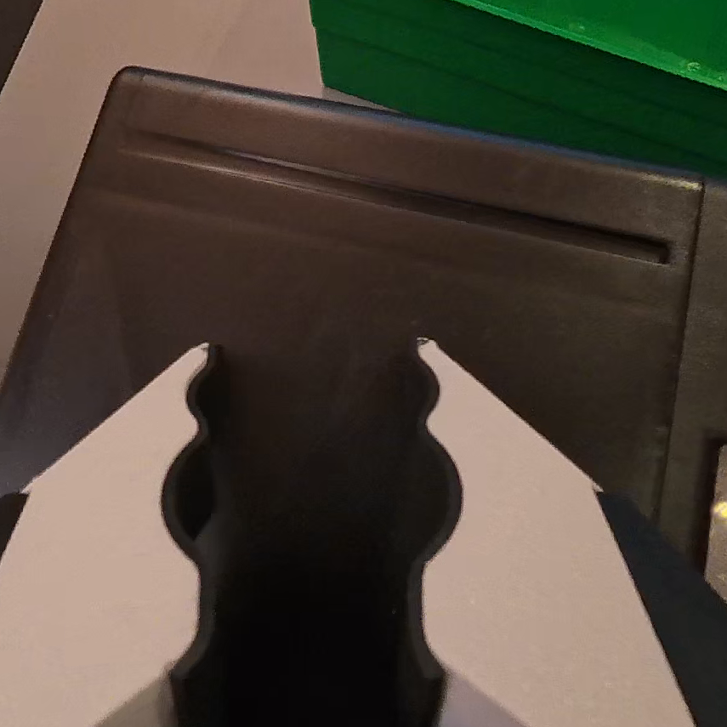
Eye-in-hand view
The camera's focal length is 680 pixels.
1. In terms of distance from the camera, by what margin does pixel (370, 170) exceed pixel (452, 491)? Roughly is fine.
roughly 8 centimetres
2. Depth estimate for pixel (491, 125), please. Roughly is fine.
roughly 41 centimetres
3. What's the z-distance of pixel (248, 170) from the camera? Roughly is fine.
roughly 17 centimetres
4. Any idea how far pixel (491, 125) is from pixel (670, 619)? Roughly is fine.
roughly 38 centimetres
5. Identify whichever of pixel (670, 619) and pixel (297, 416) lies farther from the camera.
pixel (297, 416)
